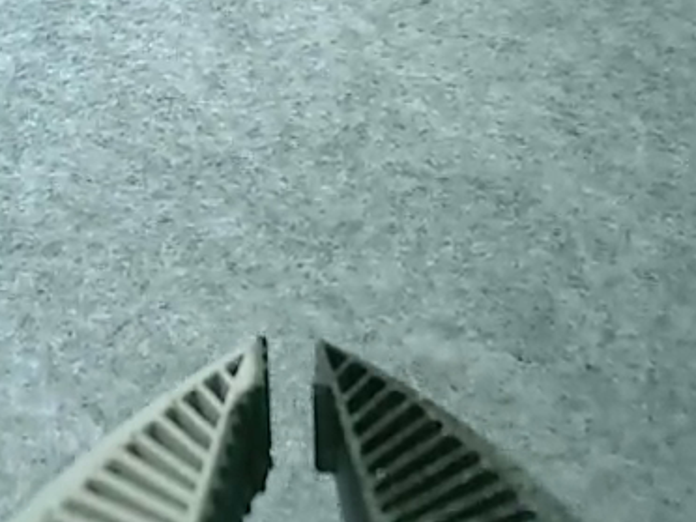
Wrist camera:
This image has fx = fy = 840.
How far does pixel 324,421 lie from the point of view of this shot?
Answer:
About 11.9 cm.
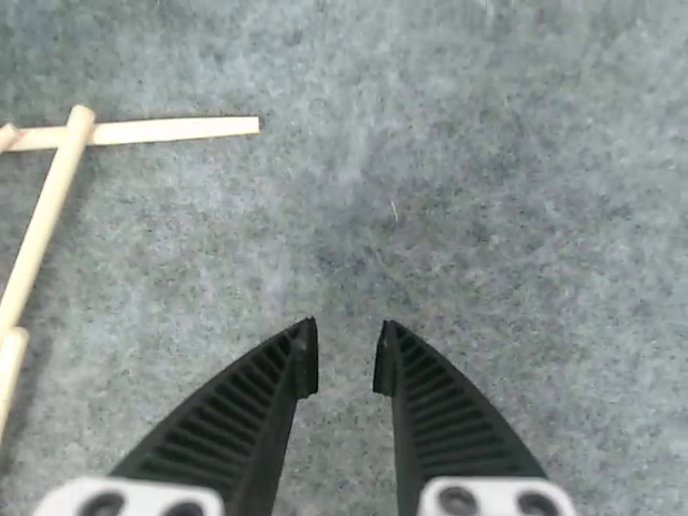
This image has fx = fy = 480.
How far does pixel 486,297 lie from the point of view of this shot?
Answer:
About 14.5 cm.
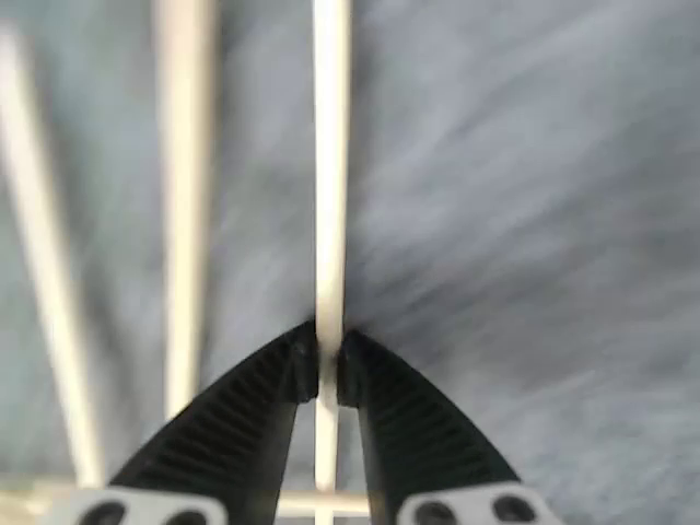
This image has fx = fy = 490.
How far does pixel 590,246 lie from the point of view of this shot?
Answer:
About 10.7 cm.
